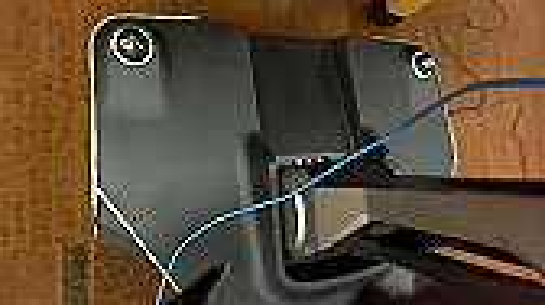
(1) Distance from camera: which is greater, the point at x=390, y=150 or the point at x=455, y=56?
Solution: The point at x=455, y=56.
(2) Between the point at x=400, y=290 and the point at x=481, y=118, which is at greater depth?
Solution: The point at x=481, y=118.
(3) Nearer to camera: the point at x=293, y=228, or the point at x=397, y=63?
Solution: The point at x=293, y=228.
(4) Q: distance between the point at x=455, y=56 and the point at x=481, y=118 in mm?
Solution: About 248 millimeters.
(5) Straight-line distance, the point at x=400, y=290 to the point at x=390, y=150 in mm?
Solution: About 237 millimeters.
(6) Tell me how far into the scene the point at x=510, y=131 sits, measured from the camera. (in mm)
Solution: About 1132 millimeters.
